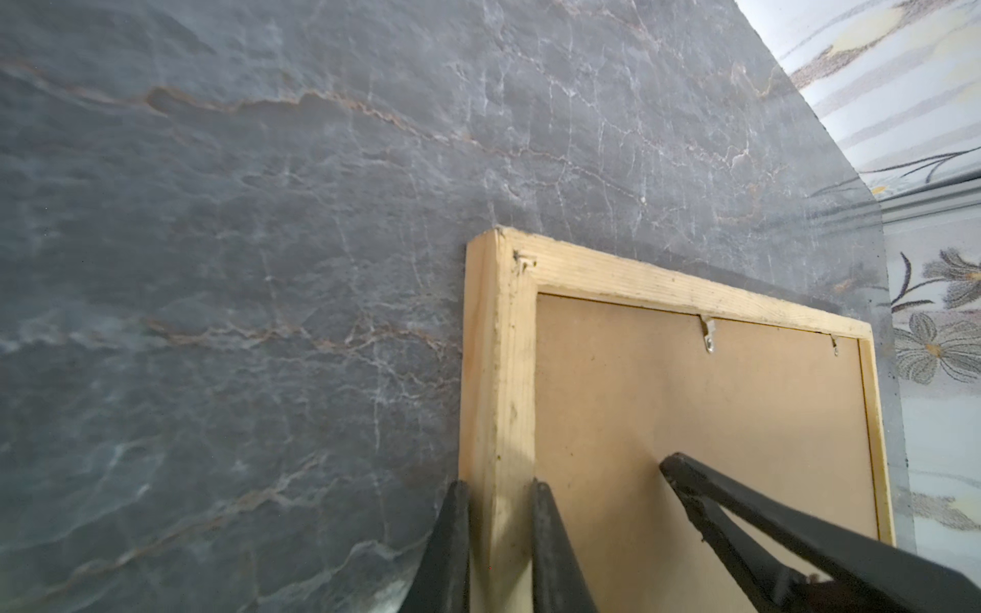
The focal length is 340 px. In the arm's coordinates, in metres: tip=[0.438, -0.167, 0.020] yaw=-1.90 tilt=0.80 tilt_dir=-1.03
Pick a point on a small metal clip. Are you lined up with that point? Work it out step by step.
Small metal clip: pixel (706, 320)
Going straight down, the gripper lands at: (499, 500)
Offset right in the picture ≈ 0.124 m
Offset up in the picture ≈ 0.051 m
Picture right, in the arm's axes = (cos(yaw), sin(yaw)) = (cos(-1.90), sin(-1.90)) = (-0.323, -0.946)
Picture up, in the arm's axes = (-sin(yaw), cos(yaw)) = (0.946, -0.323)
Move = offset right × picture right + offset up × picture up = 0.124 × (-0.323, -0.946) + 0.051 × (0.946, -0.323) = (0.008, -0.134) m
Goal = tip + move = (0.438, -0.167) + (0.008, -0.134) = (0.446, -0.301) m
Length of the move = √(0.008² + (-0.134)²) = 0.134 m
Lined up (within 0.02 m)? 0.134 ≥ 0.02, so no
